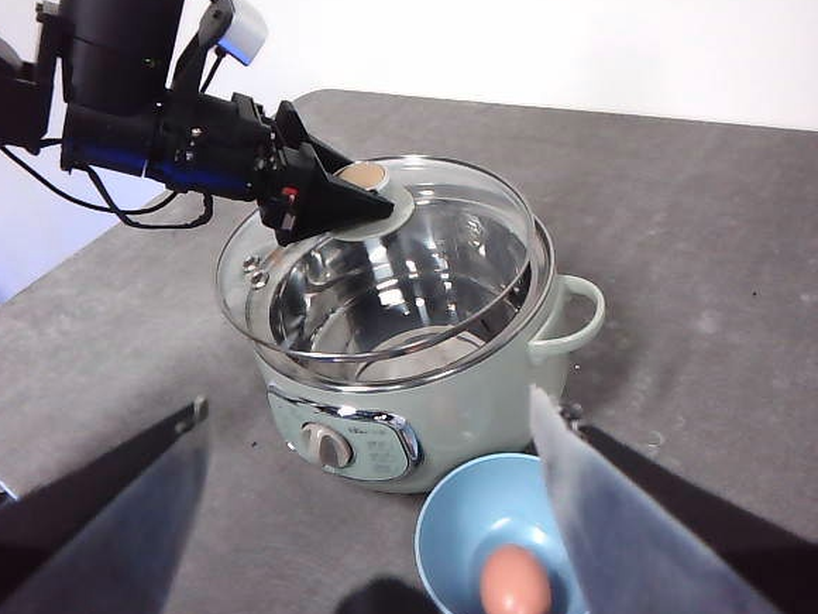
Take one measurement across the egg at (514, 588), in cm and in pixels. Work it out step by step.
Actual size ≈ 4.3 cm
Endpoints: (480, 588), (550, 588)
Size in pixels = 550 - 480 = 70 px
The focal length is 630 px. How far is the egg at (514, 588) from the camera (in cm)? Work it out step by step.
Depth = focal length * actual size / size in pixels = 630 * 4.3 / 70 = 38.7 cm
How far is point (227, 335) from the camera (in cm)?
68.0
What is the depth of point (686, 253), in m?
0.611
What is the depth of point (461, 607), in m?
0.395
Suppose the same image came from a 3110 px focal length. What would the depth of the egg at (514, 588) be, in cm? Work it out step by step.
Depth = focal length * actual size / size in pixels = 3110 * 4.3 / 70 = 191.0 cm
